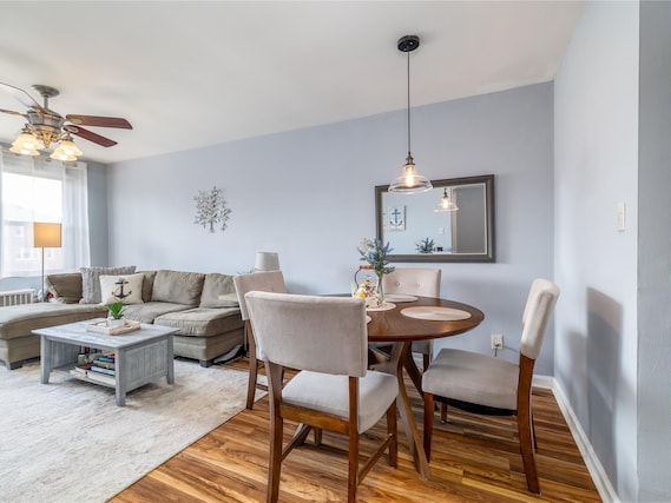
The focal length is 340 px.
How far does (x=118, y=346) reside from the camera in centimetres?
230

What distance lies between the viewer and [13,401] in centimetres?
238

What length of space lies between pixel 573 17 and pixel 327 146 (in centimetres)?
217

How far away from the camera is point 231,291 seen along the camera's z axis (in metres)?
3.79

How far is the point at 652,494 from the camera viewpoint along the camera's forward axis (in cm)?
117

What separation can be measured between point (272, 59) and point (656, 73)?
6.68 feet

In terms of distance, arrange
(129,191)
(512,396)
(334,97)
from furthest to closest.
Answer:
(129,191), (334,97), (512,396)

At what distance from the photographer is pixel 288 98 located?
2.93 meters

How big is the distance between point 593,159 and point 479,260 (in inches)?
50.9

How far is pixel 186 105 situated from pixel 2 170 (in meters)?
2.72

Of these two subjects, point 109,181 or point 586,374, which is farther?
point 109,181

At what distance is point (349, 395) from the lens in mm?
1296

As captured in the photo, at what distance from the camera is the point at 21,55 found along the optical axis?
2194 millimetres

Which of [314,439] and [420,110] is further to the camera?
[420,110]

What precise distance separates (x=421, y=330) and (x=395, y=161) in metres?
2.06

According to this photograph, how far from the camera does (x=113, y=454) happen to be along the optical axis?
5.89 ft

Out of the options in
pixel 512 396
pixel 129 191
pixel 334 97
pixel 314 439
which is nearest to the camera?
pixel 512 396

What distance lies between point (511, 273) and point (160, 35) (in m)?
3.02

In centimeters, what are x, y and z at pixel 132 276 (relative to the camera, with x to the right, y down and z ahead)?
(-247, 30, 405)

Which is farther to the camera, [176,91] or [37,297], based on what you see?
[37,297]

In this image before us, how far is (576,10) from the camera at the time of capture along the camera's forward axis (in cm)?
185

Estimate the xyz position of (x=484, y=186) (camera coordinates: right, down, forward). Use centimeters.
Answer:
(125, -55, 286)

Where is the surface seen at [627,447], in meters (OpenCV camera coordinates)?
(1.09, 0.73, 1.27)
